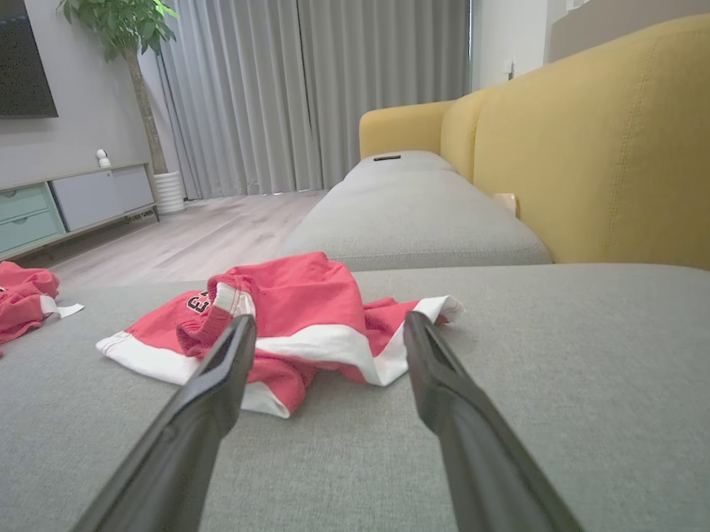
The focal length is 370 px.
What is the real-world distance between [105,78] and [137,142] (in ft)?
1.861

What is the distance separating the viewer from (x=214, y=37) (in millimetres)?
3635

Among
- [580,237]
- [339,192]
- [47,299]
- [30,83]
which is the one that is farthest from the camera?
[30,83]

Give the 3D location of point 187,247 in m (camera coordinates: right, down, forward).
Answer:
(-1.042, -0.115, 2.203)

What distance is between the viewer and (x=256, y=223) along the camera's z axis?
2697 millimetres

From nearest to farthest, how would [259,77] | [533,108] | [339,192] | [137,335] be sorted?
[137,335] < [533,108] < [339,192] < [259,77]

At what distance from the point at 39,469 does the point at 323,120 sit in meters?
3.952

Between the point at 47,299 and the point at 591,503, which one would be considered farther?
the point at 47,299

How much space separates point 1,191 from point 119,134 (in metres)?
1.585

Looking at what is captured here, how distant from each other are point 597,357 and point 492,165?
3.734ft

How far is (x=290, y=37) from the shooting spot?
3589 mm

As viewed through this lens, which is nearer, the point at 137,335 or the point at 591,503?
the point at 591,503

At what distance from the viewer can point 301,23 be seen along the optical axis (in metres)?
3.550

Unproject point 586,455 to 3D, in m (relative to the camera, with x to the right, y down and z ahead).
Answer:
(0.136, 0.111, 0.212)

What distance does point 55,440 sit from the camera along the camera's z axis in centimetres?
24.2

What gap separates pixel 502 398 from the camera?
25.5cm

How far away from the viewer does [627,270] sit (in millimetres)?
476

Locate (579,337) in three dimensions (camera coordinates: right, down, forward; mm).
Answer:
(191, 61, 320)

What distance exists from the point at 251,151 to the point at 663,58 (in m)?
3.891

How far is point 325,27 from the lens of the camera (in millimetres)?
3549

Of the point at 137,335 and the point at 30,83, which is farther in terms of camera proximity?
the point at 30,83

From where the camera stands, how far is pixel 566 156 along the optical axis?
0.724 metres

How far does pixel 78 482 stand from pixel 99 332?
0.219 meters
